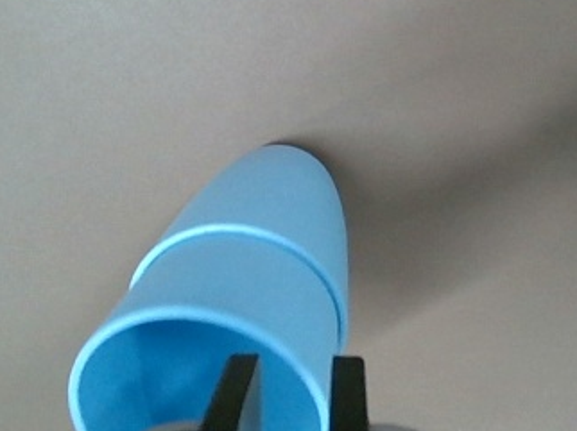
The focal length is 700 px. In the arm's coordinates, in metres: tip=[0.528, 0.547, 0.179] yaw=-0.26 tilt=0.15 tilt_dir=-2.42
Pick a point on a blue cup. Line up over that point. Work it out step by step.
Blue cup: at (251, 272)
Spot straight below the gripper: (322, 300)
Offset right in the image ≈ -0.017 m
Offset up in the image ≈ 0.019 m
Image right, in the arm's axes = (cos(yaw), sin(yaw)) = (cos(-0.26), sin(-0.26)) = (0.966, -0.257)
Image up, in the arm's axes = (-sin(yaw), cos(yaw)) = (0.257, 0.966)
Move = offset right × image right + offset up × image up = -0.017 × (0.966, -0.257) + 0.019 × (0.257, 0.966) = (-0.012, 0.023) m
Goal = tip + move = (0.528, 0.547) + (-0.012, 0.023) = (0.516, 0.570) m
Distance to move = √((-0.012)² + 0.023²) = 0.026 m
Lined up to begin with (within 0.02 m)? 0.026 ≥ 0.02, so no
